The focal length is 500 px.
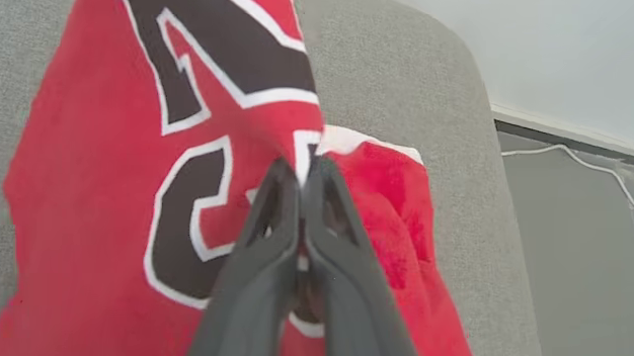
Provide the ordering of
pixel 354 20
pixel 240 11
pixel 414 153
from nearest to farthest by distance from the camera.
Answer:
1. pixel 240 11
2. pixel 414 153
3. pixel 354 20

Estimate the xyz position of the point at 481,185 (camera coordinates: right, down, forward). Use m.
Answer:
(0.147, 0.006, 0.449)

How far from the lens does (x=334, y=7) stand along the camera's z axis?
448mm

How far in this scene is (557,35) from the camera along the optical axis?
713 millimetres

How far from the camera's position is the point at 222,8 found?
0.111 metres

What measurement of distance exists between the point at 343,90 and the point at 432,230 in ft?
0.428

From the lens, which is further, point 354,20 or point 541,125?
point 541,125

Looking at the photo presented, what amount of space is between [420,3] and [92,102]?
0.572 metres

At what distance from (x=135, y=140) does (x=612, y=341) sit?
1.001 meters

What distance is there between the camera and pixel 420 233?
0.344 meters

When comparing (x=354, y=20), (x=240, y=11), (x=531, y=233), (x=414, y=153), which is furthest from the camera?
(x=531, y=233)

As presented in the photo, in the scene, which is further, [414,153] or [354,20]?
[354,20]

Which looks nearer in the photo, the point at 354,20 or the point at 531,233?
the point at 354,20

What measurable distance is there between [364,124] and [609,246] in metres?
0.820

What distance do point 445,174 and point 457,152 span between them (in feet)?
0.112

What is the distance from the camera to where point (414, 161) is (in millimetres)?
364

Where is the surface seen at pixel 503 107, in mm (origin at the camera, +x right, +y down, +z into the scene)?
(346, -130, 910)

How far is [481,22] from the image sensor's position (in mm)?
688

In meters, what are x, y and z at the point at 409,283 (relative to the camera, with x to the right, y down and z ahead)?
(0.054, 0.060, 0.297)

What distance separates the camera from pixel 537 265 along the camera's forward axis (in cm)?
89.4

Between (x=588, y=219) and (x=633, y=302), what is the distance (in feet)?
0.547

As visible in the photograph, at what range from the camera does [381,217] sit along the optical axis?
31.7 cm

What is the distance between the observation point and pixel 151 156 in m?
0.134
